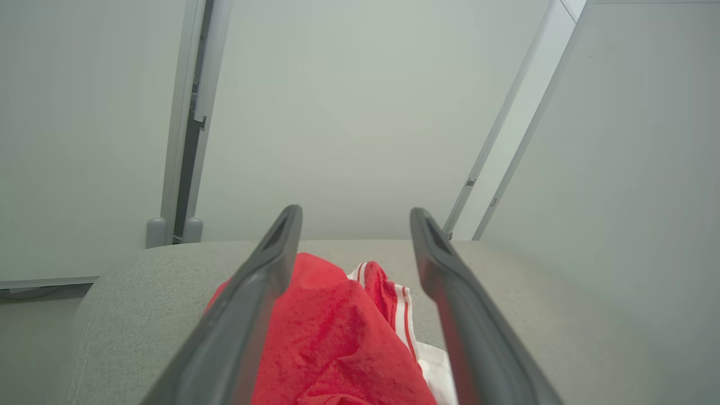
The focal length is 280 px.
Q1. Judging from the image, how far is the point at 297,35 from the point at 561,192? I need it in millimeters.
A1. 942 mm.

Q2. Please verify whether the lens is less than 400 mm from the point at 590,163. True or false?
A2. False.

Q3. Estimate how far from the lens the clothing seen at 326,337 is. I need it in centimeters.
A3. 23.4 cm.

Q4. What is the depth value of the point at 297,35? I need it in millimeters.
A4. 628 mm.

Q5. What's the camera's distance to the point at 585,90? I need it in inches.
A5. 33.8 in.

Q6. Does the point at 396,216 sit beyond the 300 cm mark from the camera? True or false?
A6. False.

